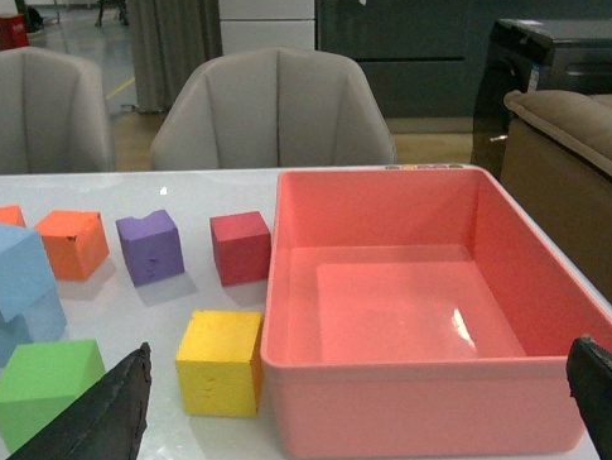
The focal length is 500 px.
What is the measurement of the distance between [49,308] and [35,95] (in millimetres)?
727

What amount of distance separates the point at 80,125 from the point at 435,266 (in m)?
0.760

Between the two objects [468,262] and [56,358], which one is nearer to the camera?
[56,358]

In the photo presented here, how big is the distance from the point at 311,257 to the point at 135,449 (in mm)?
537

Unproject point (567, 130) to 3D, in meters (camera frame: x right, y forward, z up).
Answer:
(0.719, 1.395, 0.273)

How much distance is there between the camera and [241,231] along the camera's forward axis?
1.845ft

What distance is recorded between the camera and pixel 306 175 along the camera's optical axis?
604mm

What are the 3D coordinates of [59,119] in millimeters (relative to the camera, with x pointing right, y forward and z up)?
(-505, 1023, 227)

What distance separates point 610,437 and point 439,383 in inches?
9.86

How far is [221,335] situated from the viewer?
0.403 metres

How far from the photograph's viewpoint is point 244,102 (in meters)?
1.045

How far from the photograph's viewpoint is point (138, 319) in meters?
0.526

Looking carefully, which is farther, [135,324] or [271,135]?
[271,135]

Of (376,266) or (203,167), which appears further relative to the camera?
(203,167)

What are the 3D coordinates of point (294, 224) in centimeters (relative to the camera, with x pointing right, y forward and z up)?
(-1.5, 63.1, 0.7)

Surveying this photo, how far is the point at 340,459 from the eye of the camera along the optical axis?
0.374m

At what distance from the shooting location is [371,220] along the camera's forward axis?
24.83 inches

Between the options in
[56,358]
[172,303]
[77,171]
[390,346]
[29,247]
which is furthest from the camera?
[77,171]

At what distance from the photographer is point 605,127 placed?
127.2 centimetres

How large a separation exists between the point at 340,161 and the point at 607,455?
96.7 centimetres

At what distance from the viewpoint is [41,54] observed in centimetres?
104.0

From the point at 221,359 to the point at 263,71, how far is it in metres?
0.799

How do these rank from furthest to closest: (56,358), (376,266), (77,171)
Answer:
(77,171) → (376,266) → (56,358)
